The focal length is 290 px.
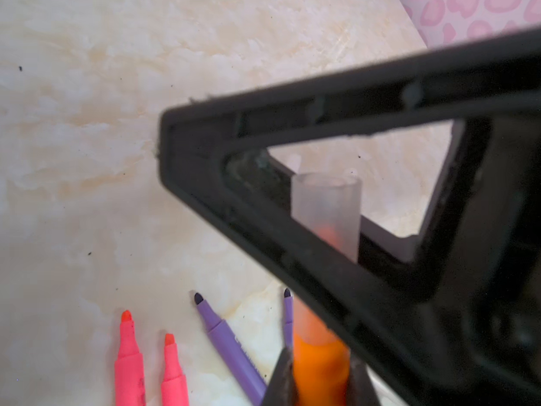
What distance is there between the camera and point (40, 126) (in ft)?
0.788

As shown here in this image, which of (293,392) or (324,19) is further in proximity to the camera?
(324,19)

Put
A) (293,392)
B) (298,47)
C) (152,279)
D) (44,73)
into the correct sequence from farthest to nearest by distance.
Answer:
(298,47), (44,73), (152,279), (293,392)

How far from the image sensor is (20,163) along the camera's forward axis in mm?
227

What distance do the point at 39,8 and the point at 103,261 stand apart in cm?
21.0

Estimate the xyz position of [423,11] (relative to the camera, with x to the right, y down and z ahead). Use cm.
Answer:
(36.6, -42.8, 63.8)

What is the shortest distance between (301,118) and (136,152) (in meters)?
0.241

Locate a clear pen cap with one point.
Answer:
[327, 212]

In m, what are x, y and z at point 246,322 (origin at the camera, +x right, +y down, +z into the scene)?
(-0.018, 0.089, 0.242)

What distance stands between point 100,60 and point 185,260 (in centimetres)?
18.1

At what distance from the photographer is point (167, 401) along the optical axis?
19.8 cm

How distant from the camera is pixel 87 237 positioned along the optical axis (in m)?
0.225

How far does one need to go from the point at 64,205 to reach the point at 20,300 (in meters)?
0.059

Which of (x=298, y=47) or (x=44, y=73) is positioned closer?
(x=44, y=73)

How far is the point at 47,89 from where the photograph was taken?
0.252 meters

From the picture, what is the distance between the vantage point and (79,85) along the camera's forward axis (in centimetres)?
26.3

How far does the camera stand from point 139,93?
0.922ft

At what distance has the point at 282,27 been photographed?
0.403 metres

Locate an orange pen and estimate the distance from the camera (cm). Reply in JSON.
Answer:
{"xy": [320, 379], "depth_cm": 6.9}
